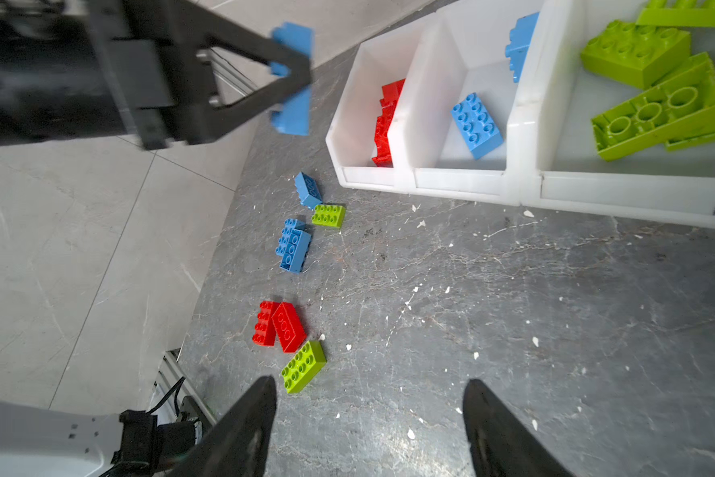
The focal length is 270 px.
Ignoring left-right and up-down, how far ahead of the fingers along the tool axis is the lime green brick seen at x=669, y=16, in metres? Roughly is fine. 0.18 metres
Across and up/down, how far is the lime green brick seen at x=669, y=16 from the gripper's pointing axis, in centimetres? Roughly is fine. right by 22 centimetres / up by 13 centimetres
